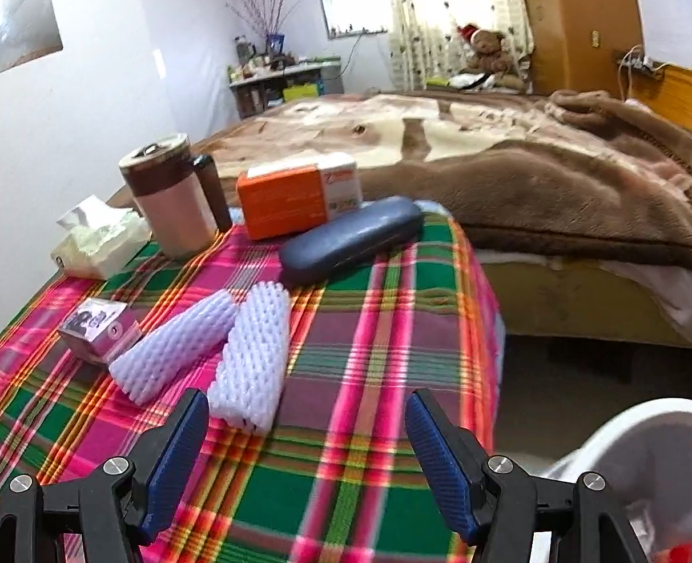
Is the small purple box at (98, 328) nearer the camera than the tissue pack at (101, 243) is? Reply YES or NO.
YES

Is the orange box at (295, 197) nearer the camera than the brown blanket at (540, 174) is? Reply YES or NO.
YES

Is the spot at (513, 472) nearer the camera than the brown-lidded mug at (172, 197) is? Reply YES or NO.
YES

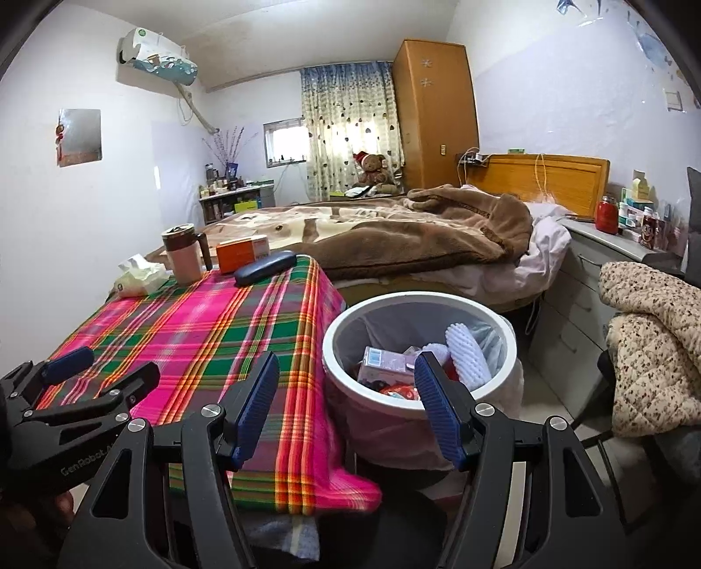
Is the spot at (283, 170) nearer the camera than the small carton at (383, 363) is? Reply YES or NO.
NO

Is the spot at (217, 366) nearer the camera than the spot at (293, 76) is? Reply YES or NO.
YES

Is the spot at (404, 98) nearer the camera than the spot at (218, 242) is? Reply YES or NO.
NO

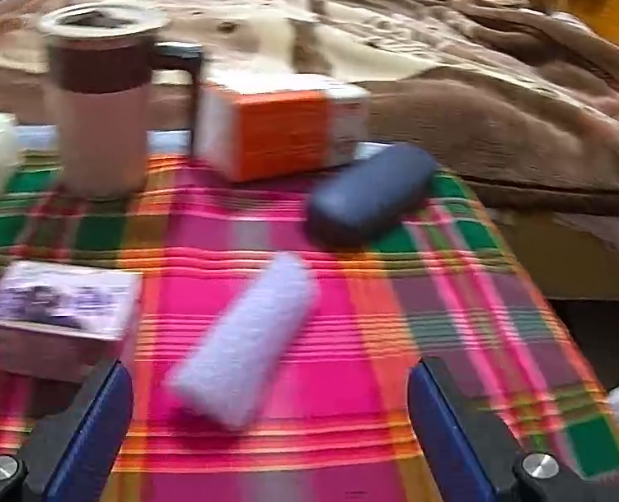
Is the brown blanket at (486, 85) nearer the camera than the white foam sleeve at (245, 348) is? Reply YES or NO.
NO

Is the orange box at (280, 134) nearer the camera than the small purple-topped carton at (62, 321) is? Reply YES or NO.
NO

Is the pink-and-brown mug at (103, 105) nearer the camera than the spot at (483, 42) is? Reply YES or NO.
YES

